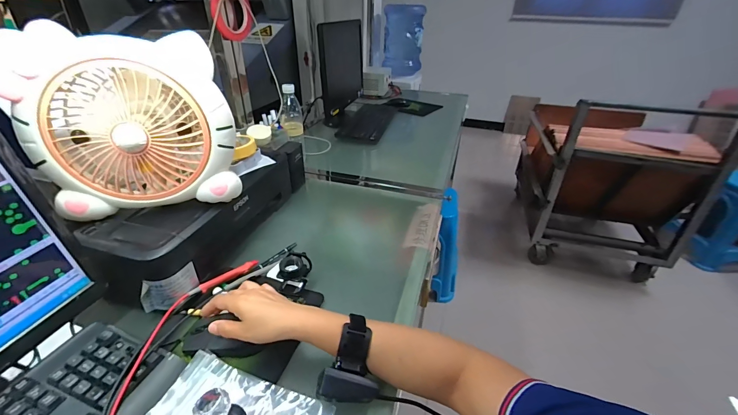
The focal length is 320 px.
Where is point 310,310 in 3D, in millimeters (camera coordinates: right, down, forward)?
(-76, 133, 419)

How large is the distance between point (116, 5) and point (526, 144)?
2.722 m

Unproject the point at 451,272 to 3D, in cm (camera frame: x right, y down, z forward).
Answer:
(37.9, 30.0, 148.9)

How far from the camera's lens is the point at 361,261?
0.700 metres

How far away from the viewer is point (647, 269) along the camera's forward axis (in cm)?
169.5

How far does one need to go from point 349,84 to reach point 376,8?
730 millimetres

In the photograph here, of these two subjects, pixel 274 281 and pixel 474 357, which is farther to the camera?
pixel 274 281

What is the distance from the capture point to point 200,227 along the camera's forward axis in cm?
52.0

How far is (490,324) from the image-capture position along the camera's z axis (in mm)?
1832

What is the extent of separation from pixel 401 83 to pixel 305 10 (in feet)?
2.310

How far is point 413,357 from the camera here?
1.309 ft

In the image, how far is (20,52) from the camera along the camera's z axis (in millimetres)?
387

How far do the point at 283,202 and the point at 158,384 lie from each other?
0.436m

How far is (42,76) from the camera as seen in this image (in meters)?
0.401

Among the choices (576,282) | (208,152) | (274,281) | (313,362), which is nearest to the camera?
(313,362)

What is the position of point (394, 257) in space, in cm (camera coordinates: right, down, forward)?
(5.3, 10.2, 66.1)

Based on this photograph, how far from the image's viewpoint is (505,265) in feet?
5.749

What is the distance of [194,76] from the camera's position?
1.495 ft

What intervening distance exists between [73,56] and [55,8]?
6.151 ft

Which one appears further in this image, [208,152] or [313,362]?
[208,152]

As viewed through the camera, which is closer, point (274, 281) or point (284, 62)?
point (274, 281)

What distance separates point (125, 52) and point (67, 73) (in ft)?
0.235

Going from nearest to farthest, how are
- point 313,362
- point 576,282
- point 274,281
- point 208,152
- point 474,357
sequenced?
1. point 474,357
2. point 313,362
3. point 208,152
4. point 274,281
5. point 576,282
